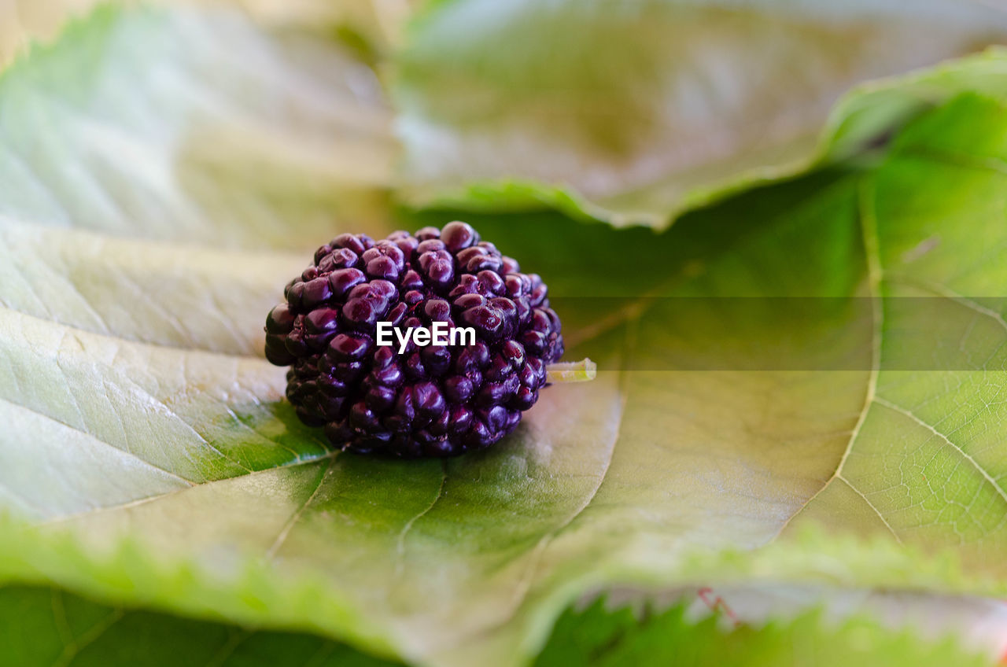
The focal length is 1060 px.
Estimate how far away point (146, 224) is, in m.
0.106
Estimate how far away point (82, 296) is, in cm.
9.2
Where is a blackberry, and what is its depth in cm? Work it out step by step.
Position in the image: (417, 375)
Edge pixels: (266, 343), (562, 340)
Size in the image = sqrt((562 - 266)^2 + (343 - 340)^2) = 296 px
Real size: about 2.3 cm
Depth = focal length * real size / size in the image = 1060 * 2.3 / 296 = 8.2 cm
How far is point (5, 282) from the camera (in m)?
0.088
